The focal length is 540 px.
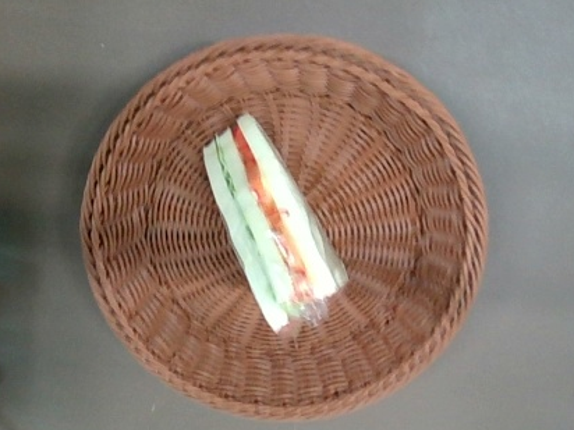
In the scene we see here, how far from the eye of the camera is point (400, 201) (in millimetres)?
424

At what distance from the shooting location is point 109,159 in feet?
1.220

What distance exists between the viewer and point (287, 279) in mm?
326

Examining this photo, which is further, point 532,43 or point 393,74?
point 532,43

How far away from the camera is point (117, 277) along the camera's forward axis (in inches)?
16.14

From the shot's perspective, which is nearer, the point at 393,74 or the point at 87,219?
the point at 393,74

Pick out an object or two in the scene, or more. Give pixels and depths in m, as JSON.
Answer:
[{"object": "sandwich", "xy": [270, 221], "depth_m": 0.345}, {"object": "basket", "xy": [140, 299], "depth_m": 0.426}]

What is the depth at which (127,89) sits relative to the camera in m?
0.414

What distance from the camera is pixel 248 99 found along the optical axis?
40.3cm

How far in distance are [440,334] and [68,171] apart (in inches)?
12.54

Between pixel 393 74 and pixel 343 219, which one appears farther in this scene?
pixel 343 219

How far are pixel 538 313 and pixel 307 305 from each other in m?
0.254

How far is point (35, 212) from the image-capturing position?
0.440 meters

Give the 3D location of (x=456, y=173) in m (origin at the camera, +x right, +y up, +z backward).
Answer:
(0.115, 0.028, -0.371)

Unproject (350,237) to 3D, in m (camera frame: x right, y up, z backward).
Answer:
(0.050, -0.018, -0.428)

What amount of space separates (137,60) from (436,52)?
22.2 cm

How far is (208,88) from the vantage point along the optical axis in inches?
14.82

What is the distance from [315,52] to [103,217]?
189 mm
